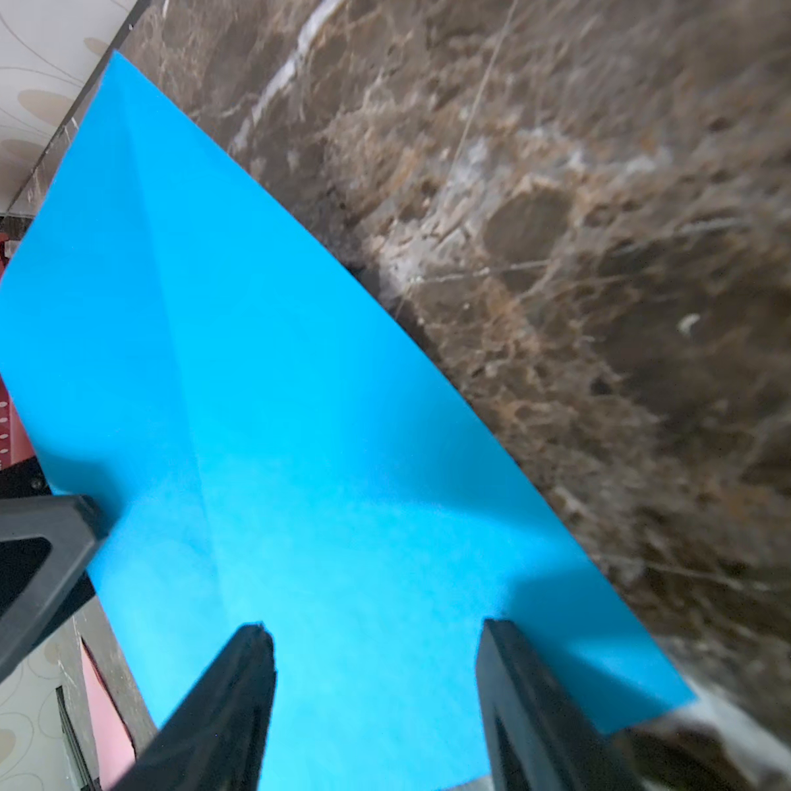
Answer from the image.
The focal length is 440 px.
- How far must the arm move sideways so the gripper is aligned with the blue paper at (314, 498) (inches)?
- 0.6 inches left
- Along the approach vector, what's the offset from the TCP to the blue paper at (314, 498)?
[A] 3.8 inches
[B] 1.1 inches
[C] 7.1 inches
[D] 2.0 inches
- B
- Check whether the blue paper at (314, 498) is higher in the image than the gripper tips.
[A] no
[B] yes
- B
